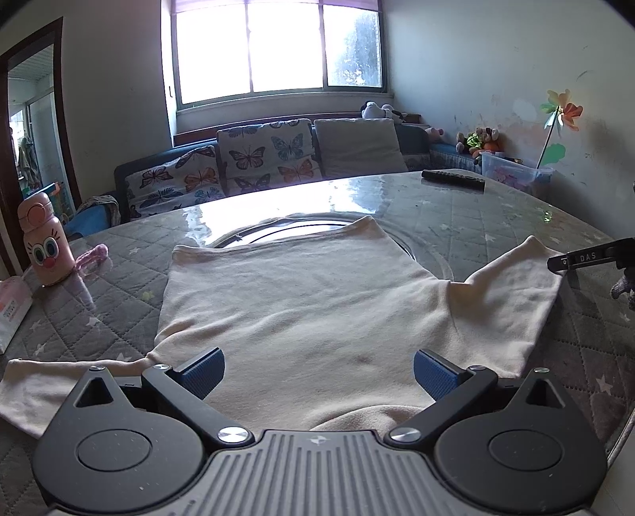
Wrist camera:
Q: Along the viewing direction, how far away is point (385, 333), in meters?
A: About 0.235 m
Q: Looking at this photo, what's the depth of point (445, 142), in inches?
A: About 81.8 in
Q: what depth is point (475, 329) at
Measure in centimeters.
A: About 22.4 cm
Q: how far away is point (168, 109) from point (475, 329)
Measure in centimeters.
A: About 213.2 cm
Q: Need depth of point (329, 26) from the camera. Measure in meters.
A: About 2.094 m
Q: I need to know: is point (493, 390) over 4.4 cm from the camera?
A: Yes
